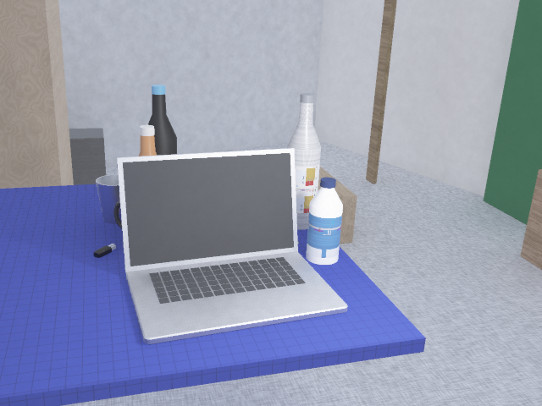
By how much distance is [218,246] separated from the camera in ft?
3.65

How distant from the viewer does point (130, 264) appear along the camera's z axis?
3.471 feet

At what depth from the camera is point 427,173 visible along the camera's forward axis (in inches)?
169.37

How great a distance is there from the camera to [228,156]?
3.614ft

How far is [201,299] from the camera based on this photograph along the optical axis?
977mm

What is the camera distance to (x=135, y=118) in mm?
4193

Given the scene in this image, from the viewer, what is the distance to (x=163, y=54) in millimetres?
4173

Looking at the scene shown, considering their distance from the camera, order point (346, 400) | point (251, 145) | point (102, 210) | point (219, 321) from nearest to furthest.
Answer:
1. point (219, 321)
2. point (102, 210)
3. point (346, 400)
4. point (251, 145)

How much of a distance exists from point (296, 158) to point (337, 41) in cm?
381.9

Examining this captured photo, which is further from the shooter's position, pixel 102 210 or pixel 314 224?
pixel 102 210

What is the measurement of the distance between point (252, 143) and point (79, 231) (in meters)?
3.70

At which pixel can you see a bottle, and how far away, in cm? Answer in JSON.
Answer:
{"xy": [324, 224], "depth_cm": 111.5}

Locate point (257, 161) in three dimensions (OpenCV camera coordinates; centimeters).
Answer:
(-2.6, -8.0, 112.3)

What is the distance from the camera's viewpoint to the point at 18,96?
6.564 ft

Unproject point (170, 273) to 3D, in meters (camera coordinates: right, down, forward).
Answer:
(-0.184, 0.130, 1.058)

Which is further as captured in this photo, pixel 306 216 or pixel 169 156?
pixel 306 216

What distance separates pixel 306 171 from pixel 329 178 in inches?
5.73

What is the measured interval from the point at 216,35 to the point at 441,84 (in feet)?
5.59
